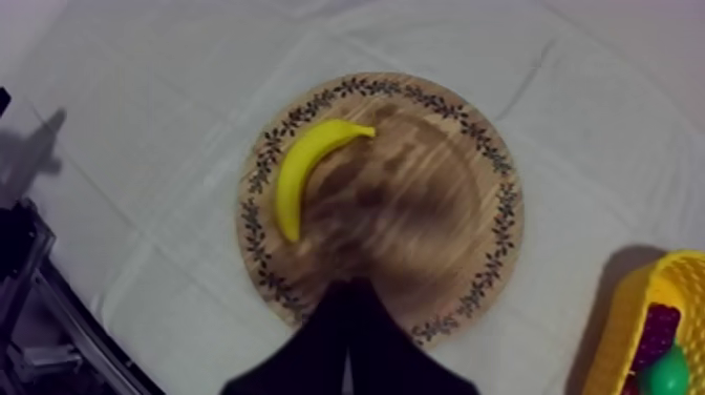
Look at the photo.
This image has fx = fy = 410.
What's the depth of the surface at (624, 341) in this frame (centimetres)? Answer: roughly 30.9 centimetres
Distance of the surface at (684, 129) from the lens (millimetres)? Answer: roughly 435 millimetres
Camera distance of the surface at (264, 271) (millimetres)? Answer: roughly 420 millimetres
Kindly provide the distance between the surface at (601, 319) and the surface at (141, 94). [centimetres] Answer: roughly 65.2 centimetres
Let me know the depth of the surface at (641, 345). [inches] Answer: roughly 13.5 inches
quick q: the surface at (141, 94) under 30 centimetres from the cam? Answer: no
